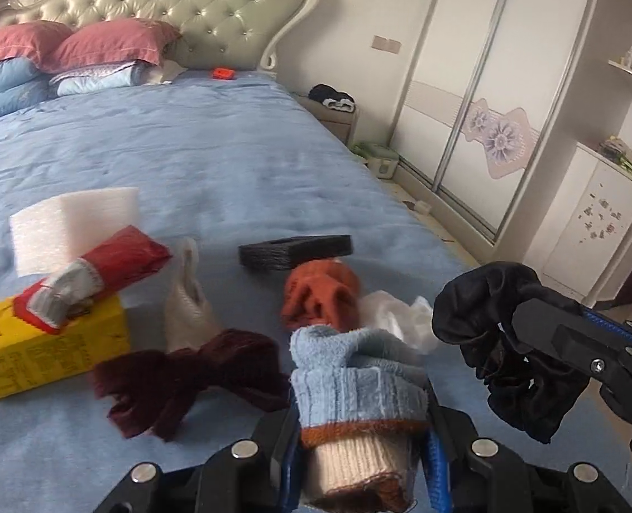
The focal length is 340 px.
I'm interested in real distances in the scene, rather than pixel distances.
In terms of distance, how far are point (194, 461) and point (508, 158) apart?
161.0 cm

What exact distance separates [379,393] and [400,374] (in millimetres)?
10

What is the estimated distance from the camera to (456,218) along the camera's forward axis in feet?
5.348

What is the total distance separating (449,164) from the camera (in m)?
1.731

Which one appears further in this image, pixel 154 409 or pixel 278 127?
pixel 278 127

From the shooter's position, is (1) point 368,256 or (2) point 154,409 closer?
(2) point 154,409

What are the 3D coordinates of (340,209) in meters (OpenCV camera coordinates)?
(0.029, -0.057, 0.414)

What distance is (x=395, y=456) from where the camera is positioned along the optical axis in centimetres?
7.1

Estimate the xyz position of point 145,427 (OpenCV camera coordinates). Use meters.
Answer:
(-0.083, 0.076, 0.133)

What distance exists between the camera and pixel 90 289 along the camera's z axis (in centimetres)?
15.3

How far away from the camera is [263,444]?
7.7 cm

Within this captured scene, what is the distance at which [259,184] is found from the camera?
1.428 ft

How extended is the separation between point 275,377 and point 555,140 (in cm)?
147.2

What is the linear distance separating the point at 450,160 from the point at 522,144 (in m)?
0.499

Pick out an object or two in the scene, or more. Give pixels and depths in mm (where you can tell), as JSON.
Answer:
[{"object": "orange sock", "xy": [322, 289], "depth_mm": 183}, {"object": "cream sock", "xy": [190, 300], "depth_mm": 185}, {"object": "black foam strip", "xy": [295, 251], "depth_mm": 228}, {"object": "blue bed cover", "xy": [195, 160], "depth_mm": 482}, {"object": "yellow box", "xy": [49, 347]}, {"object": "white foam block", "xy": [66, 221]}]

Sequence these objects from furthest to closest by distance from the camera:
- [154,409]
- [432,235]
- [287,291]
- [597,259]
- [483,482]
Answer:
1. [597,259]
2. [432,235]
3. [287,291]
4. [154,409]
5. [483,482]

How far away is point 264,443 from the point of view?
76 mm

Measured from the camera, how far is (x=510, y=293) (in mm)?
114
